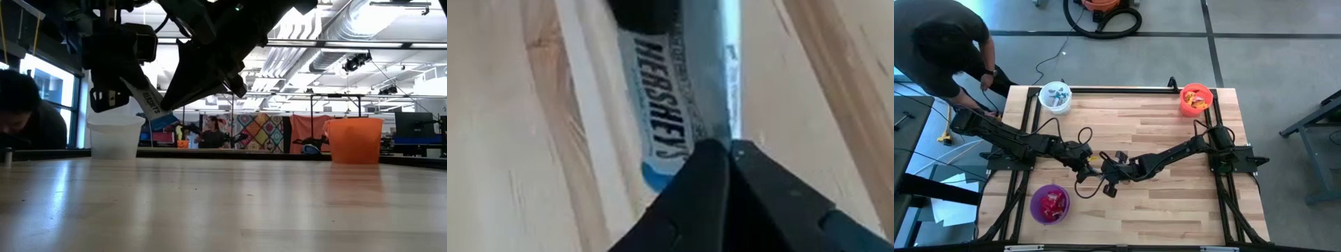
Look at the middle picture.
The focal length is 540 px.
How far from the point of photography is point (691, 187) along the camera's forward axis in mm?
83

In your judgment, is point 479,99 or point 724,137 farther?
point 479,99

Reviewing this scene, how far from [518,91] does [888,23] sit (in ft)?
0.48

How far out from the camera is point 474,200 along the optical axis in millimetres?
201

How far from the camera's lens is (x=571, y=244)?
19.2 cm

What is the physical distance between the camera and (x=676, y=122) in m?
0.12

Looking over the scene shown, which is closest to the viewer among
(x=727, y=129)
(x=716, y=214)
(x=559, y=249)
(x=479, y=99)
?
(x=716, y=214)

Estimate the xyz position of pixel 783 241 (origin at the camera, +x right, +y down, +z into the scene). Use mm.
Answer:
(14, 14, 69)

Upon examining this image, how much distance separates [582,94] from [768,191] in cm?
13.8

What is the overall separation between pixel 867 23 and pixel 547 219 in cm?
13.9

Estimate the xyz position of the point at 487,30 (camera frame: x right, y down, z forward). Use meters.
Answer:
(-0.076, -0.040, 0.223)

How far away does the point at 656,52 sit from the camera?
0.11m

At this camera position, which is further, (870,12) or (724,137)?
(870,12)

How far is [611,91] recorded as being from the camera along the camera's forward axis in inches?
8.18

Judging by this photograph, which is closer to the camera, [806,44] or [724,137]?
[724,137]

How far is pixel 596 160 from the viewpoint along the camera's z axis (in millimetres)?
200

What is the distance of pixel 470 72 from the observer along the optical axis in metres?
0.22

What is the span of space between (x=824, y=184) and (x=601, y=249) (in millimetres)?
80

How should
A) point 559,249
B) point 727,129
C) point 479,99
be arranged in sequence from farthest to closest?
point 479,99 > point 559,249 > point 727,129

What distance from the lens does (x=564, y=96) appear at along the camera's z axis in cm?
21.0

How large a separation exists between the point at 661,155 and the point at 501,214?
10.1 centimetres

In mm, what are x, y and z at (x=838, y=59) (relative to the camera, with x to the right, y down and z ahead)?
(63, -25, 200)
